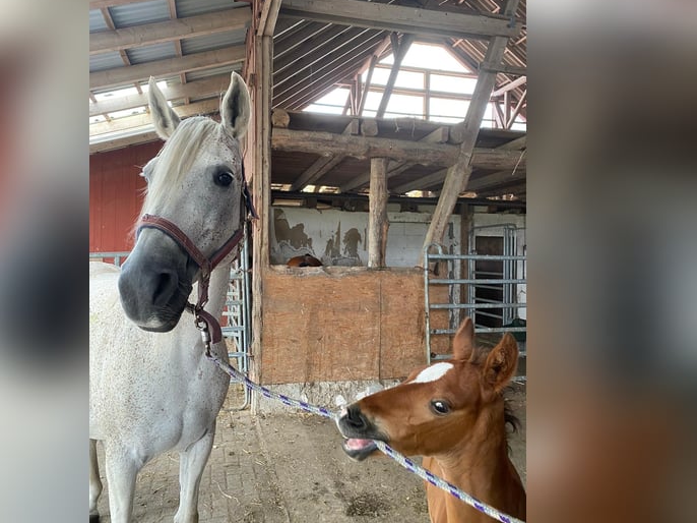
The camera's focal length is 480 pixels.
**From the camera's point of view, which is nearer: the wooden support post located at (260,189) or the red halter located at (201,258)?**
The red halter, by the look of it.

